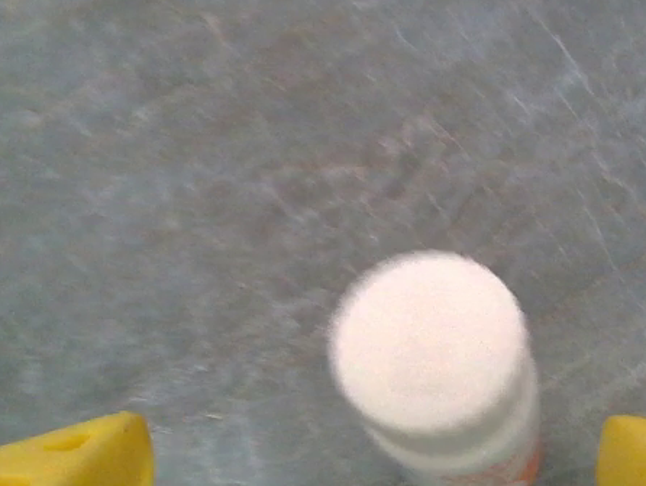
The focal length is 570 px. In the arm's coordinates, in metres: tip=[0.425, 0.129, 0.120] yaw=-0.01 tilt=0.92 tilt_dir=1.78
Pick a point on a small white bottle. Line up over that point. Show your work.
Small white bottle: pixel (438, 375)
Going straight down, the gripper lands at: (403, 452)
Error right in the image ≈ 0.008 m
Error up in the image ≈ 0.014 m
Image right, in the arm's axes = (cos(yaw), sin(yaw)) = (cos(-0.01), sin(-0.01)) = (1.000, -0.010)
Image up, in the arm's axes = (-sin(yaw), cos(yaw)) = (0.010, 1.000)
Move = error right * image right + error up * image up = 0.008 * (1.000, -0.010) + 0.014 * (0.010, 1.000) = (0.008, 0.014) m
Target = tip + move = (0.425, 0.129) + (0.008, 0.014) = (0.433, 0.143) m
Length of the move = sqrt(0.008^2 + 0.014^2) = 0.016 m
Lined up before moving (within 0.02 m)? 0.016 < 0.02, so yes
